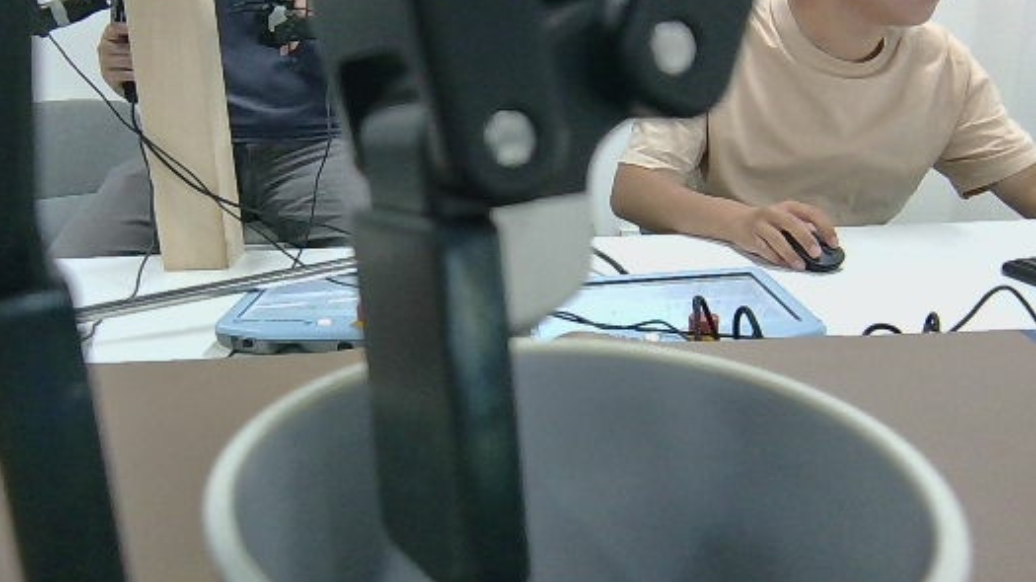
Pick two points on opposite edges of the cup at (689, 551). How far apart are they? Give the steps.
Real span ≈ 7.9 cm
Endpoints: (212, 551), (969, 551)
Span in pixels = 969 - 212 = 757 px
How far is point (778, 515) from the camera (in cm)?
13.1
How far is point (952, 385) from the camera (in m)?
0.59
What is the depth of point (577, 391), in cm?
14.1
